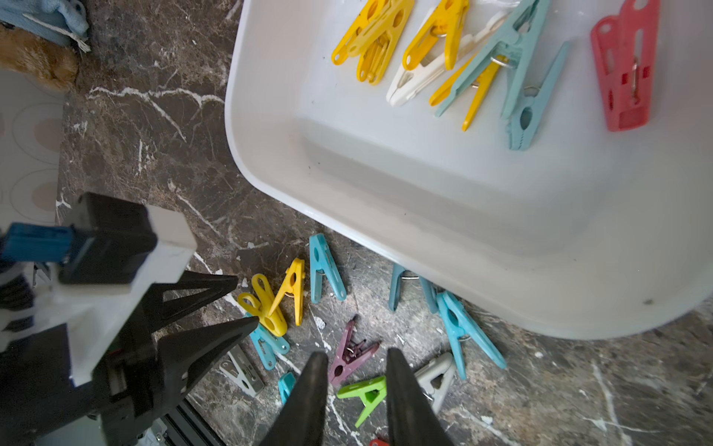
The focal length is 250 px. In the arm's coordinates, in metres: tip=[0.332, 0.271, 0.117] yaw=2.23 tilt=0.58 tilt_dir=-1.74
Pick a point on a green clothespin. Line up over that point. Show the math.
Green clothespin: at (370, 391)
Where the gripper would land: (412, 286)
Gap right in the picture ≈ -0.032 m
Gap up in the picture ≈ -0.082 m
Picture right, in the arm's axes = (cos(yaw), sin(yaw)) = (cos(2.23), sin(2.23)) = (-0.612, 0.790)
Picture up, in the arm's axes = (-sin(yaw), cos(yaw)) = (-0.790, -0.612)
Move = gap right · picture right + gap up · picture up = -0.032 · (-0.612, 0.790) + (-0.082) · (-0.790, -0.612) = (0.084, 0.025) m
Target = tip + move = (0.332, 0.271) + (0.084, 0.025) = (0.416, 0.296) m
Length of the move = √(0.084² + 0.025²) = 0.088 m
Already lined up (within 0.02 m)? 0.088 ≥ 0.02, so no
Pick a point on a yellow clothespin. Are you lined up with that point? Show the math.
Yellow clothespin: at (446, 20)
Where the gripper would land: (412, 286)
Gap right in the picture ≈ 0.024 m
Gap up in the picture ≈ 0.158 m
Picture right, in the arm's axes = (cos(yaw), sin(yaw)) = (cos(2.23), sin(2.23)) = (-0.612, 0.790)
Picture up, in the arm's axes = (-sin(yaw), cos(yaw)) = (-0.790, -0.612)
Move = gap right · picture right + gap up · picture up = 0.024 · (-0.612, 0.790) + 0.158 · (-0.790, -0.612) = (-0.140, -0.078) m
Target = tip + move = (0.332, 0.271) + (-0.140, -0.078) = (0.192, 0.193) m
Length of the move = √((-0.140)² + (-0.078)²) = 0.160 m
Lined up (within 0.02 m)? 0.160 ≥ 0.02, so no
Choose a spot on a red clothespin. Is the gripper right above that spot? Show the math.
Red clothespin: at (625, 34)
Where the gripper would land: (412, 286)
Gap right in the picture ≈ 0.102 m
Gap up in the picture ≈ 0.131 m
Picture right, in the arm's axes = (cos(yaw), sin(yaw)) = (cos(2.23), sin(2.23)) = (-0.612, 0.790)
Picture up, in the arm's axes = (-sin(yaw), cos(yaw)) = (-0.790, -0.612)
Move = gap right · picture right + gap up · picture up = 0.102 · (-0.612, 0.790) + 0.131 · (-0.790, -0.612) = (-0.166, 0.000) m
Target = tip + move = (0.332, 0.271) + (-0.166, 0.000) = (0.166, 0.271) m
Length of the move = √((-0.166)² + 0.000²) = 0.166 m
Lined up (within 0.02 m)? 0.166 ≥ 0.02, so no
